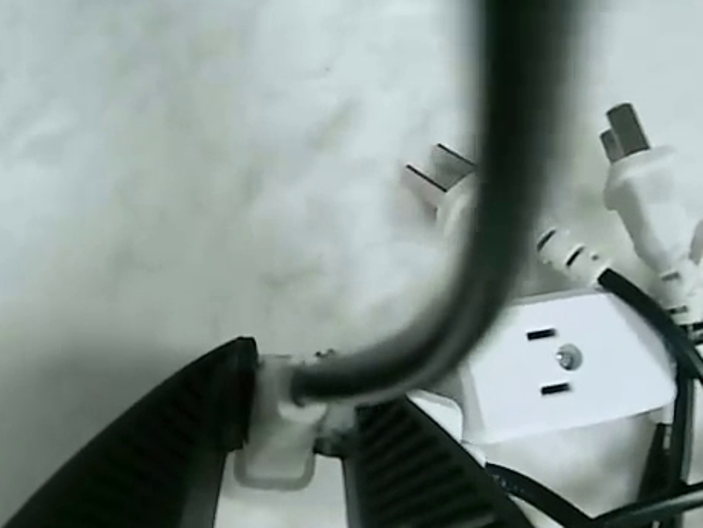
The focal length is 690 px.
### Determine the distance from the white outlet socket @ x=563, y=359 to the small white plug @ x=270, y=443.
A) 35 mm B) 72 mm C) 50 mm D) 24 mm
B

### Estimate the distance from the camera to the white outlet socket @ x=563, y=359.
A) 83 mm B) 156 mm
B

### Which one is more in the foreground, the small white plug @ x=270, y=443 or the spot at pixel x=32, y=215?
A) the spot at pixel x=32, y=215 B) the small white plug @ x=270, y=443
B

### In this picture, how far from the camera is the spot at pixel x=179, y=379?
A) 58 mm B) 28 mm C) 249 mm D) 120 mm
D

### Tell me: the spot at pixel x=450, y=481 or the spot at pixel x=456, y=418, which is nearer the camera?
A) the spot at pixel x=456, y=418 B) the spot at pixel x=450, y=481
B

